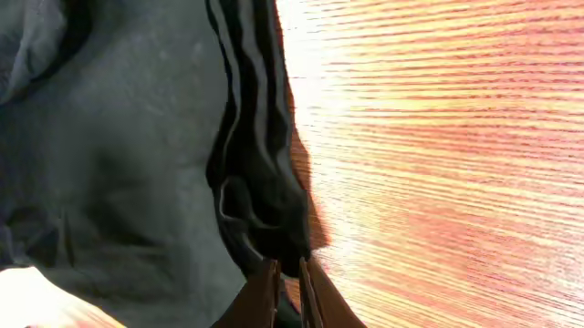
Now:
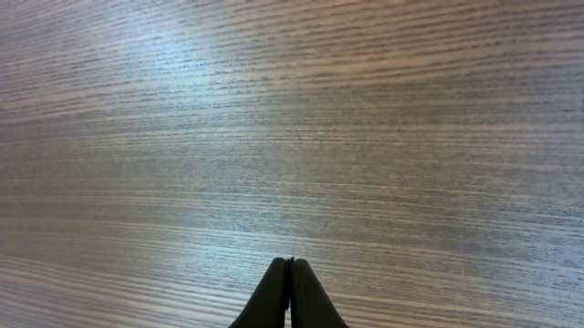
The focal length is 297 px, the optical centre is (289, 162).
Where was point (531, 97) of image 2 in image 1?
[535, 162]
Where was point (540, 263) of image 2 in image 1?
out of view
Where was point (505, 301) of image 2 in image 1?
out of view
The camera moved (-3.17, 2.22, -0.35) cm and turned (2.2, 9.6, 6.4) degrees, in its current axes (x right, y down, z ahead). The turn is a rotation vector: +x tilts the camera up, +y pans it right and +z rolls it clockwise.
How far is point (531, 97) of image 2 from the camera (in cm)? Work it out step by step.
Match in image 1: (535, 162)
Lens distortion: small
Corrected for the turn = (535, 162) rotated by (-2.2, -9.6, -6.4) degrees = (460, 151)
Shift in x = 460 - 531 = -71 px
Pixels from centre = 460 - 289 = 171 px
Depth = (focal length · move right - pixels from centre · move ahead) / shift = (297 · (-3.17) - 171 · (-0.35)) / (-71) = (-941.49 - (-59.85)) / (-71) = -881.64 / (-71) = 12.4 cm
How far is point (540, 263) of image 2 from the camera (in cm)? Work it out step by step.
Match in image 1: out of view, so can't triangulate
Estimated depth ≈ 13.7 cm
